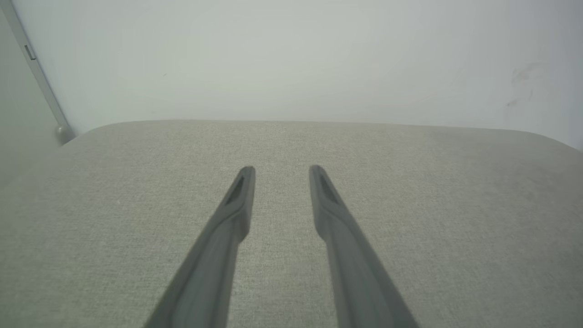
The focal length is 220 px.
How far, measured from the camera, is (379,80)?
63.4 cm

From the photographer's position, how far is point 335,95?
2.141 feet

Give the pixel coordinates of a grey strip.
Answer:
[38, 77]

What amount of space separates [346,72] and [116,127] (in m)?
0.563

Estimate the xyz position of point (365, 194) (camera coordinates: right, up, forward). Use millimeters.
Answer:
(94, -48, 281)

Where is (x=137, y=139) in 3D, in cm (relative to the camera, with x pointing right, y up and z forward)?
(-26.4, 2.9, 38.5)

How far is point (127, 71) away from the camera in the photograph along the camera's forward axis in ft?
1.985

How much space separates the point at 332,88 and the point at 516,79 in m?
0.564

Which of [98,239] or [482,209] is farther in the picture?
[482,209]

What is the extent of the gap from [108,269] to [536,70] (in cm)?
106.4

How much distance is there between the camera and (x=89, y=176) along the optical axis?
11.47 inches

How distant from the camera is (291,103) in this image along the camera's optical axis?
660 millimetres

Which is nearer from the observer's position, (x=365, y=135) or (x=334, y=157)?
(x=334, y=157)

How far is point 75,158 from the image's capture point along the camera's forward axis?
0.333 metres

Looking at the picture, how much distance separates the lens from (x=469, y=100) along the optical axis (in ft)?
2.221

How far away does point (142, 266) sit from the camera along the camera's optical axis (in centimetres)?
19.1

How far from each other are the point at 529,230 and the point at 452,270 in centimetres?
13.1
